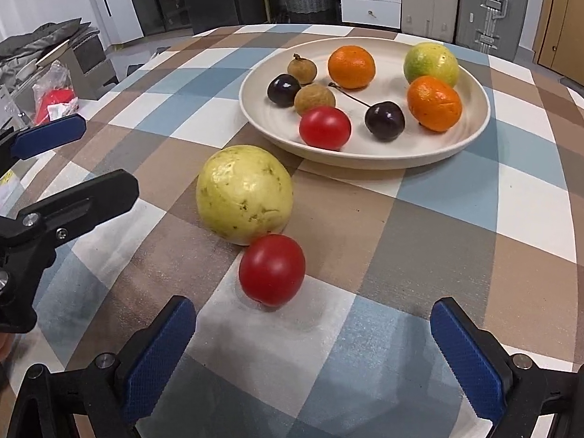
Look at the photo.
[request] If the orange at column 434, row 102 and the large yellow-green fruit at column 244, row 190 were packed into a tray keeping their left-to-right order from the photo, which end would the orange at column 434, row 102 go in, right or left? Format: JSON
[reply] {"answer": "right"}
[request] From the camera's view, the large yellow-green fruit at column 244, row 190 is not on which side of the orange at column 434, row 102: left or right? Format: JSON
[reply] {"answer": "right"}
